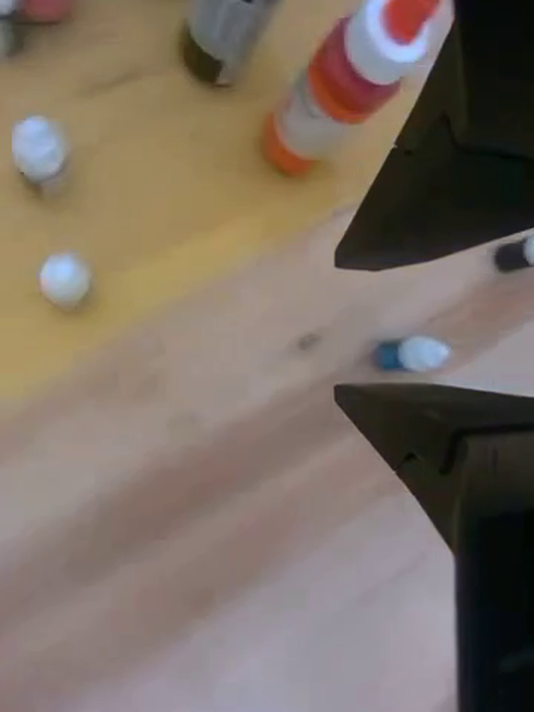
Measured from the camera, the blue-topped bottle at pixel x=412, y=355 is 251 mm away.
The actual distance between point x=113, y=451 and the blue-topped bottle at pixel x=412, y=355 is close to 157 mm.
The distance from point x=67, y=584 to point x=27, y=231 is 160 mm.
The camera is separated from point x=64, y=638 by 215 mm.
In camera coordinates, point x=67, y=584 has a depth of 217 mm.
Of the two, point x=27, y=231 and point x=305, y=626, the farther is point x=305, y=626.
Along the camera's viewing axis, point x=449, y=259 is 297 mm out.
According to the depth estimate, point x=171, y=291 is 238 mm from the camera.
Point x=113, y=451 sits 226 mm from the camera.
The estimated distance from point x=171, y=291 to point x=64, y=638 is 169 mm.
